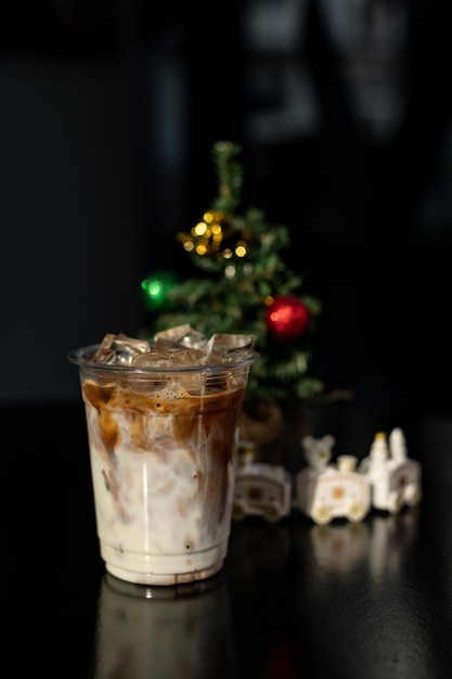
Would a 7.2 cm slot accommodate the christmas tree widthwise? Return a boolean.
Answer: False
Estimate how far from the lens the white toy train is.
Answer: 86.4 cm.
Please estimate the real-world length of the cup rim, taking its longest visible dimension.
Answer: 10.4 cm.
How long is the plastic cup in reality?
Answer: 11.7 cm.
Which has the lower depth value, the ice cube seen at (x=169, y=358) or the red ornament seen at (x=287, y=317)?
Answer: The ice cube.
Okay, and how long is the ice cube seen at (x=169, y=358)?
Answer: 3.7 cm.
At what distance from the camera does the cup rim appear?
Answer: 73.9 cm.
